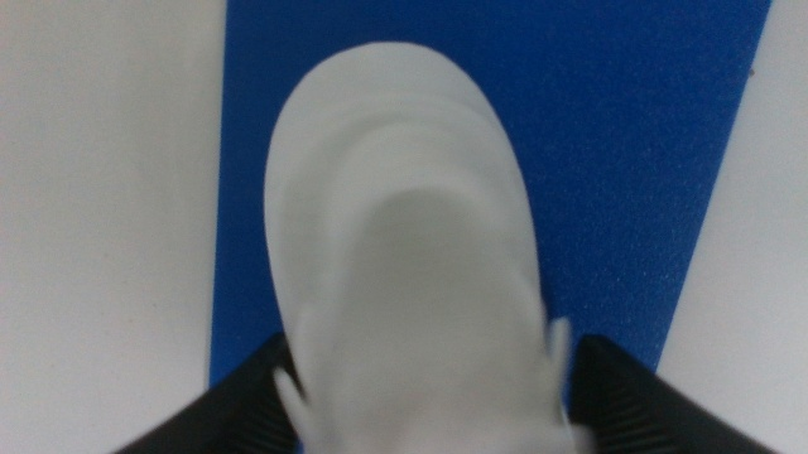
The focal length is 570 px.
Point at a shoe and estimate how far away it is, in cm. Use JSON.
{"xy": [404, 254], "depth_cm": 12.3}
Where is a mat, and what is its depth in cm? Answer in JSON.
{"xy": [631, 126], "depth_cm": 13.1}
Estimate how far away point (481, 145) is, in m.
0.132
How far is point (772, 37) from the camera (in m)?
0.123
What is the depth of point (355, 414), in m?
0.121
